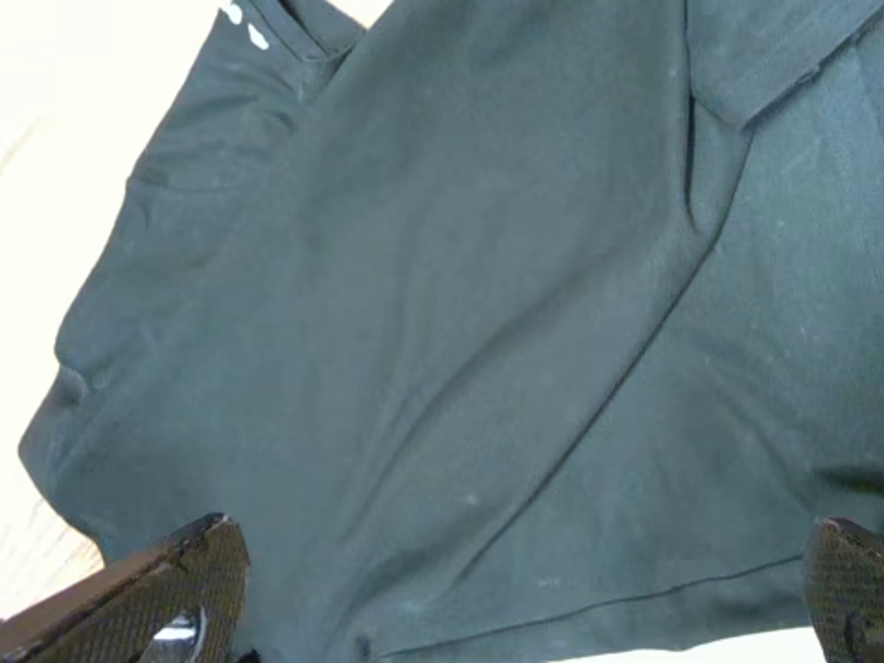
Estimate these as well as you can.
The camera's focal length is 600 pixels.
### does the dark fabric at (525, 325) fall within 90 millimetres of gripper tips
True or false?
False.

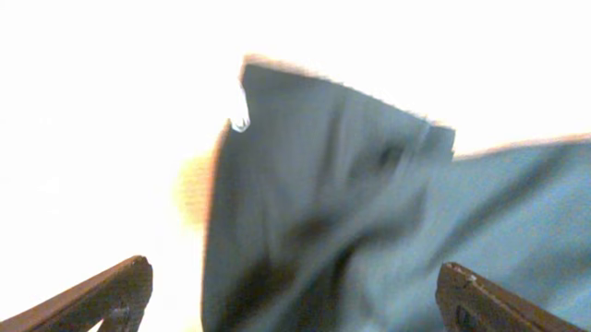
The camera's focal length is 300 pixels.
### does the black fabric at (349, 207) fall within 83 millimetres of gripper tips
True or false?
False.

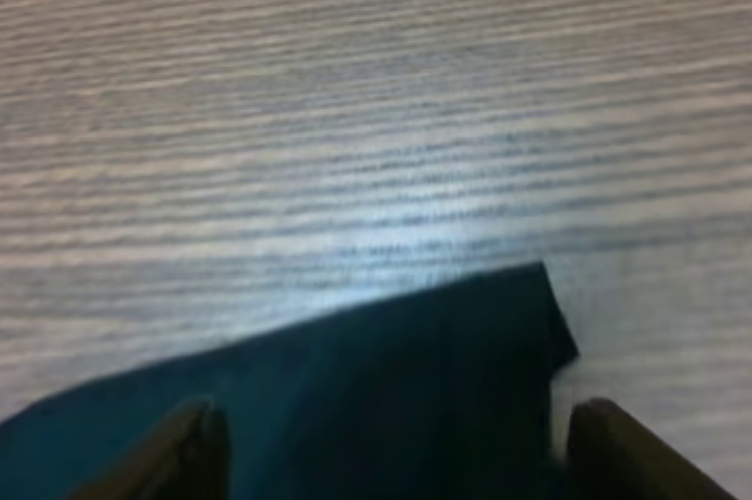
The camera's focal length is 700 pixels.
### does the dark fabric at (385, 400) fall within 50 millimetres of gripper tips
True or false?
False.

